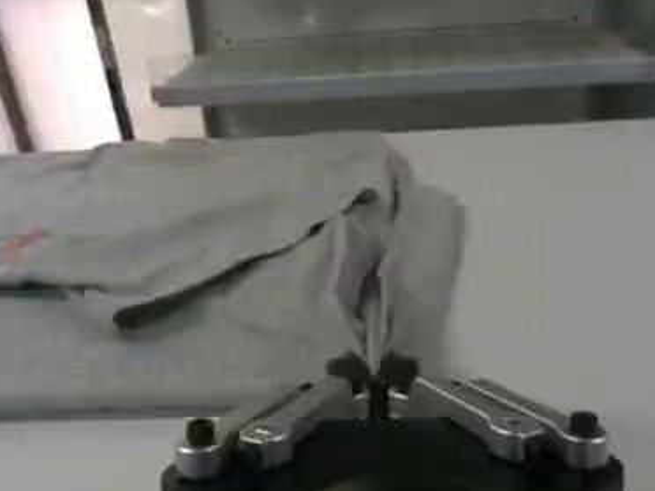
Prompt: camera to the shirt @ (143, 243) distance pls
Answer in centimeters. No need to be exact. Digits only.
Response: 35

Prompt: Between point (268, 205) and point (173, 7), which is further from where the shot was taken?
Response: point (173, 7)

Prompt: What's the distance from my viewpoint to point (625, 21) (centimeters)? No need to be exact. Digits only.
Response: 119

